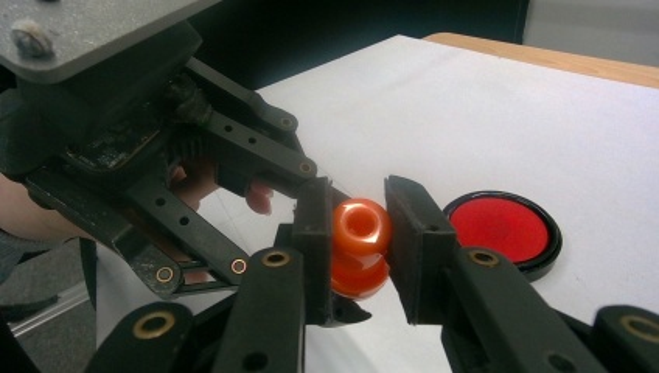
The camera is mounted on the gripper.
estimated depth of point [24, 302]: 1.157 m
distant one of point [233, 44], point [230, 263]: Point [233, 44]
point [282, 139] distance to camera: 0.142 m
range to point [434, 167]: 0.286 m
